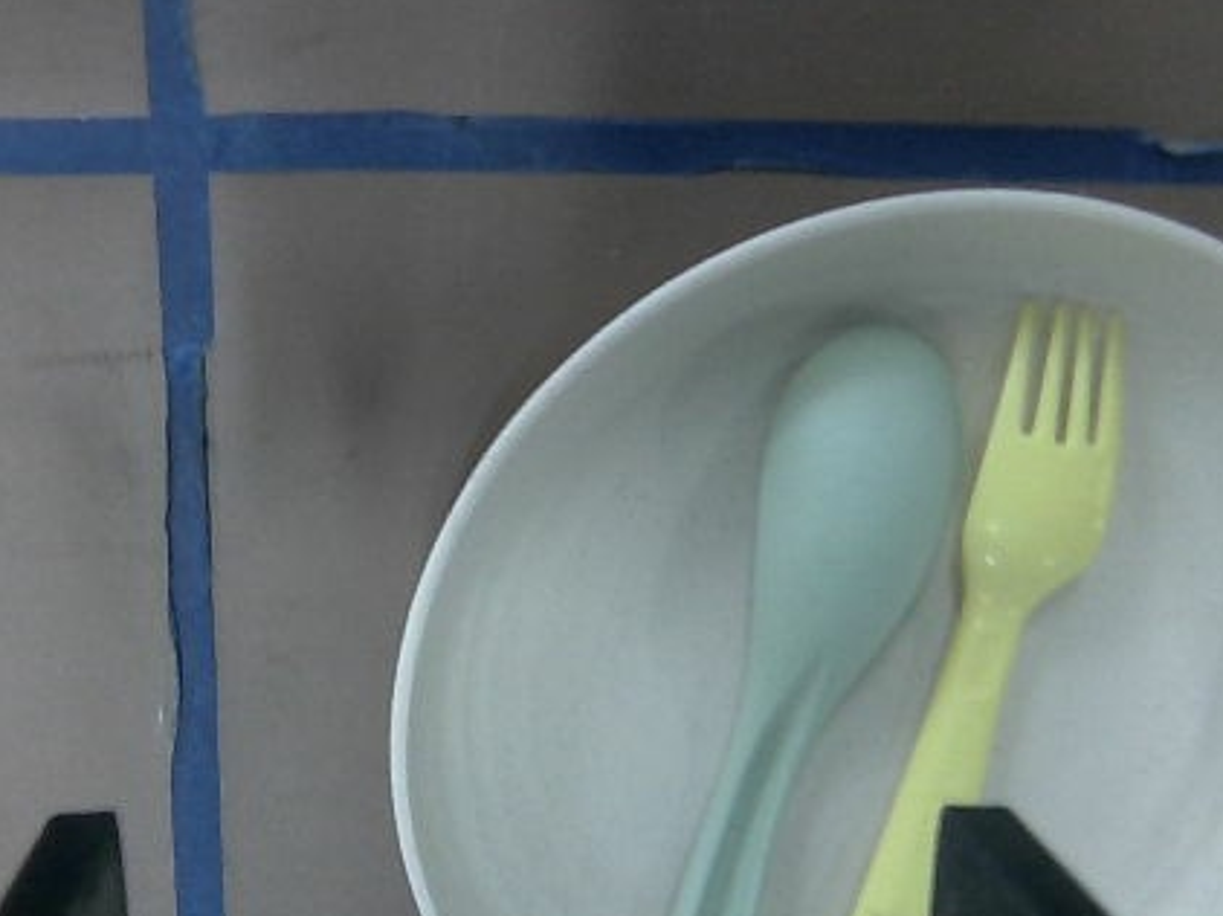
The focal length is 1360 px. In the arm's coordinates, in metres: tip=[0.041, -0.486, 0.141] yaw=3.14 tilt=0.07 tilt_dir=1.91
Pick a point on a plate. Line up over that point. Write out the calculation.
Plate: pixel (575, 627)
Spot straight below the gripper: (488, 575)
Gap right in the picture ~ 0.017 m
Gap up in the picture ~ -0.015 m
Picture right, in the arm's axes = (cos(yaw), sin(yaw)) = (cos(3.14), sin(3.14)) = (-1.000, 0.002)
Picture up, in the arm's axes = (-sin(yaw), cos(yaw)) = (-0.002, -1.000)
Move = gap right * picture right + gap up * picture up = 0.017 * (-1.000, 0.002) + (-0.015) * (-0.002, -1.000) = (-0.017, 0.015) m
Target = tip + move = (0.041, -0.486) + (-0.017, 0.015) = (0.024, -0.471) m
Length of the move = sqrt((-0.017)**2 + 0.015**2) = 0.023 m
Already lined up (within 0.02 m)? 0.023 >= 0.02, so no
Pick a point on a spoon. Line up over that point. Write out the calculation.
Spoon: pixel (859, 473)
Spot straight below the gripper: (488, 575)
Gap right in the picture ~ 0.066 m
Gap up in the picture ~ 0.020 m
Picture right, in the arm's axes = (cos(yaw), sin(yaw)) = (cos(3.14), sin(3.14)) = (-1.000, 0.002)
Picture up, in the arm's axes = (-sin(yaw), cos(yaw)) = (-0.002, -1.000)
Move = gap right * picture right + gap up * picture up = 0.066 * (-1.000, 0.002) + 0.020 * (-0.002, -1.000) = (-0.066, -0.020) m
Target = tip + move = (0.041, -0.486) + (-0.066, -0.020) = (-0.025, -0.506) m
Length of the move = sqrt((-0.066)**2 + (-0.020)**2) = 0.069 m
Already lined up (within 0.02 m)? 0.069 >= 0.02, so no
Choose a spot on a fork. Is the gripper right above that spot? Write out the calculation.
Fork: pixel (1038, 505)
Spot straight below the gripper: (488, 575)
Gap right in the picture ~ 0.099 m
Gap up in the picture ~ 0.014 m
Picture right, in the arm's axes = (cos(yaw), sin(yaw)) = (cos(3.14), sin(3.14)) = (-1.000, 0.002)
Picture up, in the arm's axes = (-sin(yaw), cos(yaw)) = (-0.002, -1.000)
Move = gap right * picture right + gap up * picture up = 0.099 * (-1.000, 0.002) + 0.014 * (-0.002, -1.000) = (-0.099, -0.014) m
Target = tip + move = (0.041, -0.486) + (-0.099, -0.014) = (-0.058, -0.500) m
Length of the move = sqrt((-0.099)**2 + (-0.014)**2) = 0.100 m
Lined up (within 0.02 m)? 0.100 >= 0.02, so no
